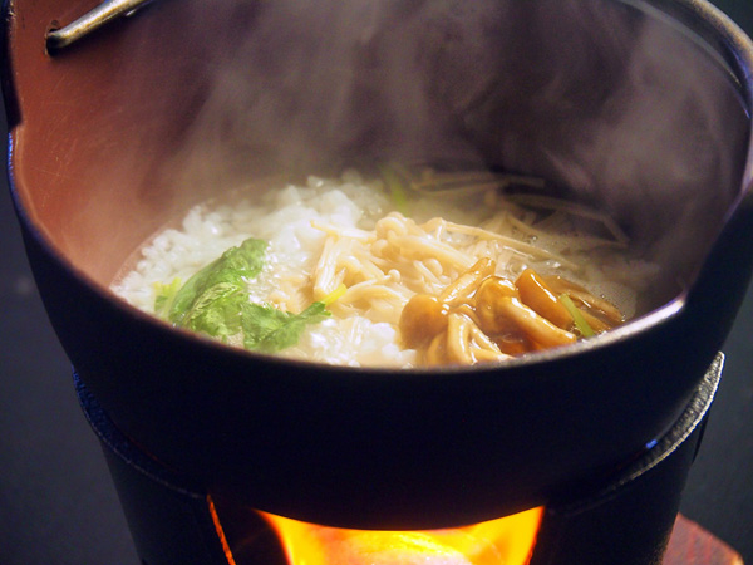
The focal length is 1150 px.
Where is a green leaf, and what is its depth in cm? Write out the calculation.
Position in the image: (218, 291)
Opposite edges: (187, 327), (262, 241)
Size in the image = √((262 - 187)² + (327 - 241)²) = 114 px
Real size ≈ 2.6 cm
Distance = focal length · real size / size in the image = 1150 · 2.6 / 114 = 26.2 cm
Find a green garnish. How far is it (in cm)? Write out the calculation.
Position in the image: (232, 304)
Opposite edges: (154, 286), (323, 319)
Size in the image = √((323 - 154)² + (319 - 286)²) = 172 px
Real size ≈ 3.9 cm
Distance = focal length · real size / size in the image = 1150 · 3.9 / 172 = 26.1 cm
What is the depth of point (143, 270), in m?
0.291
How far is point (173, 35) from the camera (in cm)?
27.7
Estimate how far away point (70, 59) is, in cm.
24.5
